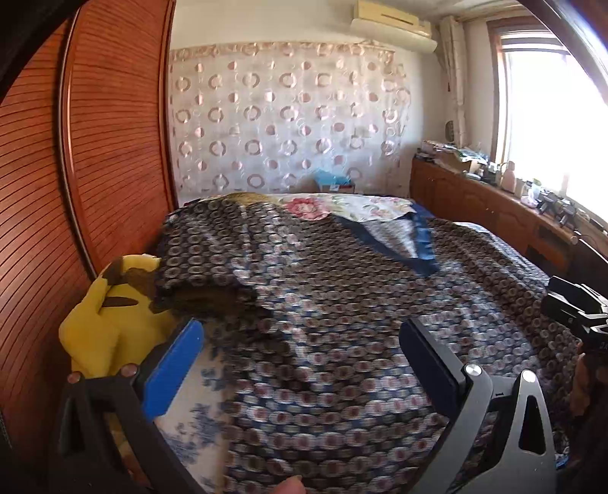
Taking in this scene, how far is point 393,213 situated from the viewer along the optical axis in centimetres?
125.1

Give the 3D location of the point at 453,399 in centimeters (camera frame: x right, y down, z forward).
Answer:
(4.9, 4.8, 5.2)

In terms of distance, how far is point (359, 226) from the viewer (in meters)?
0.425

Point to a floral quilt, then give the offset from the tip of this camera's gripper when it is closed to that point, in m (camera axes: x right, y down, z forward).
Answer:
(342,204), offset (0.236, -0.313, 1.189)

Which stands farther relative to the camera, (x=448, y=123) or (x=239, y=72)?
(x=448, y=123)

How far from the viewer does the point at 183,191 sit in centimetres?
193.5

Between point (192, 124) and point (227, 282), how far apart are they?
6.667 feet

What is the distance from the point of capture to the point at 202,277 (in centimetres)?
19.0

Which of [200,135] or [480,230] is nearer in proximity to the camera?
[480,230]

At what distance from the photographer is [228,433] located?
131mm

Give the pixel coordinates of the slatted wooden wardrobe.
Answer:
(76, 171)

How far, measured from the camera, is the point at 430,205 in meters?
1.846

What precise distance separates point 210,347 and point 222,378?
0.132 ft

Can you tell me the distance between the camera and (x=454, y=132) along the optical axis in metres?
1.641

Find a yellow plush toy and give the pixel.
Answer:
(111,311)

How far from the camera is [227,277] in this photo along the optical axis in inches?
7.83

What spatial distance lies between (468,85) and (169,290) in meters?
2.507

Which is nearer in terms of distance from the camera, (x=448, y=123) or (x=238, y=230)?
(x=238, y=230)

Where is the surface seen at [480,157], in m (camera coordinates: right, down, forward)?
(1.447, -0.766, 1.367)

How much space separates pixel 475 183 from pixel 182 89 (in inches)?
96.18
